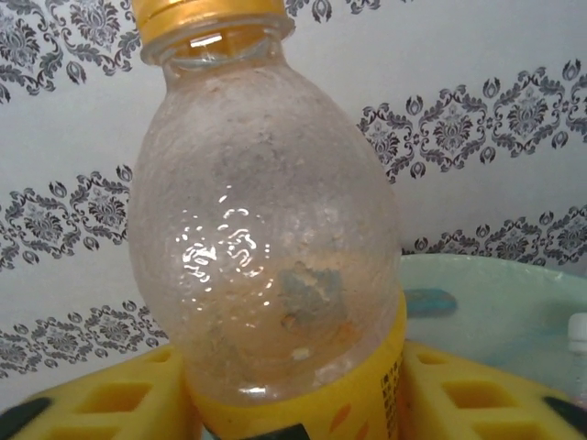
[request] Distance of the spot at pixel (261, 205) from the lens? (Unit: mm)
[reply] roughly 66 mm
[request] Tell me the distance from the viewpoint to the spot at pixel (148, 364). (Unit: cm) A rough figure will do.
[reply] roughly 8 cm
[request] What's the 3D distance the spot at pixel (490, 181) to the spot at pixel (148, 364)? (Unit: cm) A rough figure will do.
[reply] roughly 32 cm
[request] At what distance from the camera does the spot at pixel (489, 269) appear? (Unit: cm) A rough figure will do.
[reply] roughly 21 cm
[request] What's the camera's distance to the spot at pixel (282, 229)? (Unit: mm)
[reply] roughly 65 mm
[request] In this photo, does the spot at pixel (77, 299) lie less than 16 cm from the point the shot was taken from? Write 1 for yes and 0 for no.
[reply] 0
